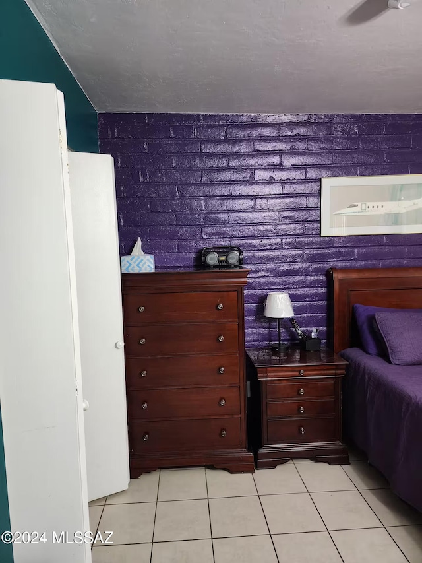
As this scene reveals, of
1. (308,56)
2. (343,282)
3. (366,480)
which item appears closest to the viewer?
(308,56)

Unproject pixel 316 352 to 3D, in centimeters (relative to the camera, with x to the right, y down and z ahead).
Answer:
(75, 50, 315)

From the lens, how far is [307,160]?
10.9 feet

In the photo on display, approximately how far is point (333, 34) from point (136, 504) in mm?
2663

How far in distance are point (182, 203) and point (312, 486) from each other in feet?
6.85

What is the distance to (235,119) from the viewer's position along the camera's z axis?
327cm

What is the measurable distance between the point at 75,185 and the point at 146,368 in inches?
47.6

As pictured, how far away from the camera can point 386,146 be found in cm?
336

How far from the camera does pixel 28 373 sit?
1.36 metres

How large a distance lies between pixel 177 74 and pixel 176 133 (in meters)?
0.77

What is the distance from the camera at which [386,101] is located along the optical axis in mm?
3064

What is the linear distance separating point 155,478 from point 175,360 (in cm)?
77

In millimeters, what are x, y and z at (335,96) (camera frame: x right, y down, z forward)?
(828, -1224, 2928)

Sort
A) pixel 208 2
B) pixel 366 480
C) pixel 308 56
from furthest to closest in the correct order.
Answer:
1. pixel 366 480
2. pixel 308 56
3. pixel 208 2

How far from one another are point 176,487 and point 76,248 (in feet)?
5.12

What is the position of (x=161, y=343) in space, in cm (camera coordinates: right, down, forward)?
(-31, 40, 283)

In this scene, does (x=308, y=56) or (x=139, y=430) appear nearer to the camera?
(x=308, y=56)

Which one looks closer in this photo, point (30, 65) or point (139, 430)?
point (30, 65)

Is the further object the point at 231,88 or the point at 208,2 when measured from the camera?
the point at 231,88

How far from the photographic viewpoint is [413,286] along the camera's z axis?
10.9 feet

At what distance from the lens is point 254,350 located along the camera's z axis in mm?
3281

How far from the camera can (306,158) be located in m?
3.33

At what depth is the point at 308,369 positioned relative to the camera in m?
2.91
